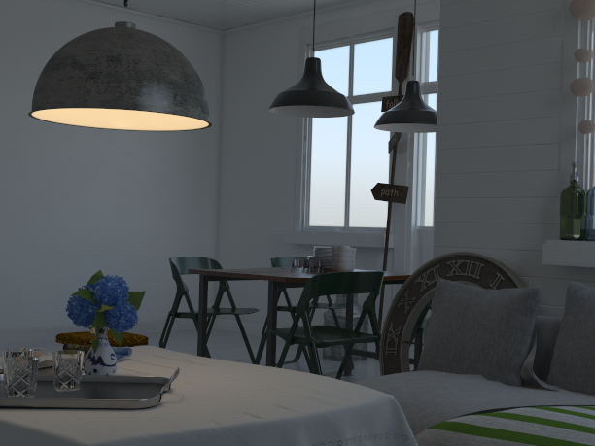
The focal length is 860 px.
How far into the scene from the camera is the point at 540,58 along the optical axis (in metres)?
4.75

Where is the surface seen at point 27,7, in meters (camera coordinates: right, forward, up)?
(-2.77, 9.02, 2.22)

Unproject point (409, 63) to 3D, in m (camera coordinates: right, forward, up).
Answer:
(1.11, 8.48, 1.58)

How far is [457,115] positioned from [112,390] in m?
3.11

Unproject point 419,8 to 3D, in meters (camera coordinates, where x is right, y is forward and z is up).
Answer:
(1.20, 8.41, 2.11)

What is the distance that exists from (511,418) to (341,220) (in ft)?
19.4

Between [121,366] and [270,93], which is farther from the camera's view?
[270,93]

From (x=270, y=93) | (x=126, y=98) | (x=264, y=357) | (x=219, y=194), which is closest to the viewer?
(x=126, y=98)

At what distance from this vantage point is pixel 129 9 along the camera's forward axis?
386 inches

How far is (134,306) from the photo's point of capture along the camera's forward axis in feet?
9.45

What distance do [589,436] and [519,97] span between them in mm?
2295

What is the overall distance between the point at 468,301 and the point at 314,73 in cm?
269

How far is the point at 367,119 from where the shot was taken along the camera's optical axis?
29.4 ft

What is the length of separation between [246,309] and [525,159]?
2.97 m

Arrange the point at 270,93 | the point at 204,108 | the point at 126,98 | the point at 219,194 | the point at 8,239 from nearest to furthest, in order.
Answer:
the point at 126,98 → the point at 204,108 → the point at 8,239 → the point at 270,93 → the point at 219,194

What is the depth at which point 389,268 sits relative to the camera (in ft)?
28.3

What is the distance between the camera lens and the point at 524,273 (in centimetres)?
478

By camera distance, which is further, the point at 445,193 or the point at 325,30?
the point at 325,30

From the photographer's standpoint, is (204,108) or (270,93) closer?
(204,108)

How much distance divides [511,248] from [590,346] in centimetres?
109

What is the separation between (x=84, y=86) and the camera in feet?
8.78

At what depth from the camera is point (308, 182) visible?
960 centimetres

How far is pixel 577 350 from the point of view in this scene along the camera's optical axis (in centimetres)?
389
